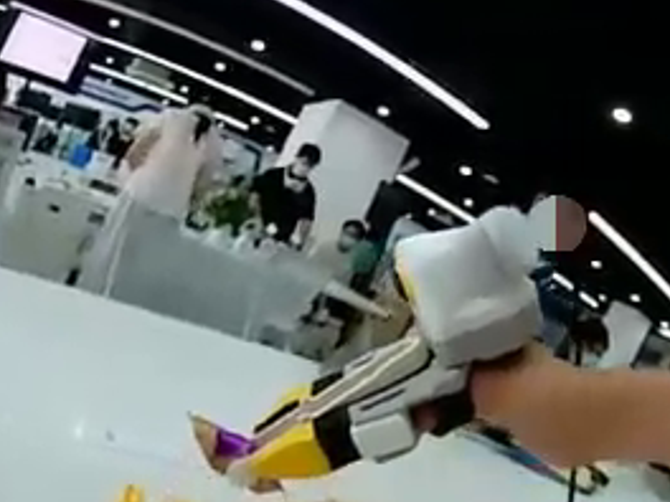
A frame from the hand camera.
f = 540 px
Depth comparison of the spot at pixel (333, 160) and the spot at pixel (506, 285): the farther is the spot at pixel (333, 160).
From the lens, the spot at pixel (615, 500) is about 1.2m away.
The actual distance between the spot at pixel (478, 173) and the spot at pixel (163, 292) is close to 5.0m.
